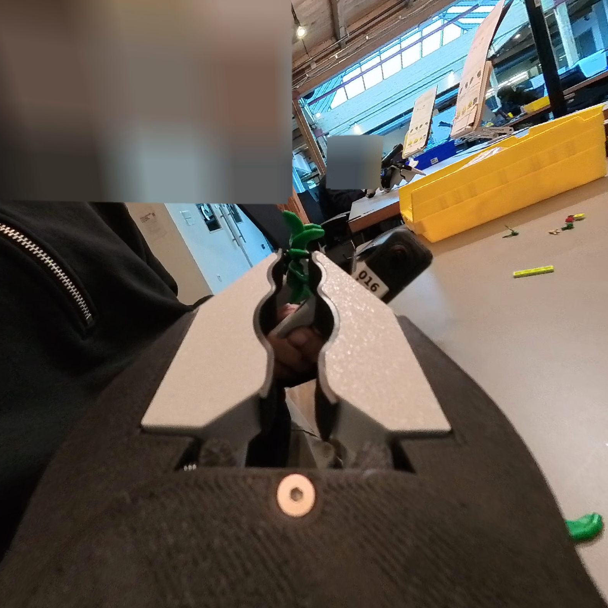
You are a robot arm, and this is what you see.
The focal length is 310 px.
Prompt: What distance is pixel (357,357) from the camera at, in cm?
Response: approximately 8.1 cm

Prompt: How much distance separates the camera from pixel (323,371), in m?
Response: approximately 0.078 m

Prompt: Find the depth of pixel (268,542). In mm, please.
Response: approximately 47 mm

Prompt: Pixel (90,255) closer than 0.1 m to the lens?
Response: no

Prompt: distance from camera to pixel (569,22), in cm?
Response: approximately 456.3 cm

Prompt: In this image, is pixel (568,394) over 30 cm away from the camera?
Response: no

